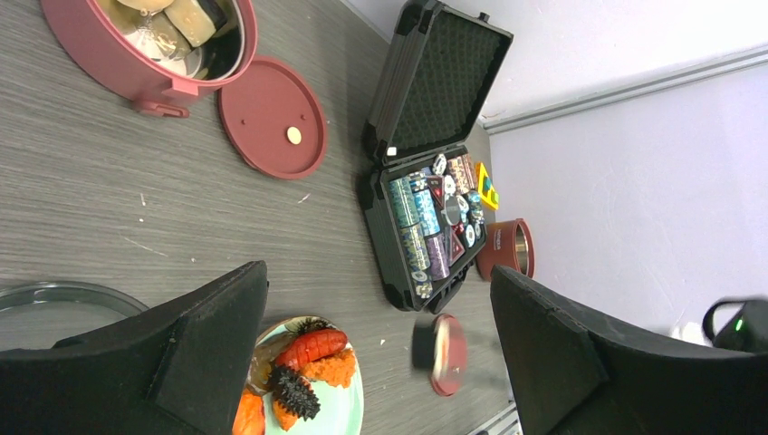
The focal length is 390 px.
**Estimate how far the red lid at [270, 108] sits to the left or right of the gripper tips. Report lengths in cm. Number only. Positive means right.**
-12.8

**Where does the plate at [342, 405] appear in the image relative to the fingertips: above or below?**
Below.

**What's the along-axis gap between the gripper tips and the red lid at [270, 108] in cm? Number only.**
30.6

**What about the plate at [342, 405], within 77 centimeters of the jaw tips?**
Yes.

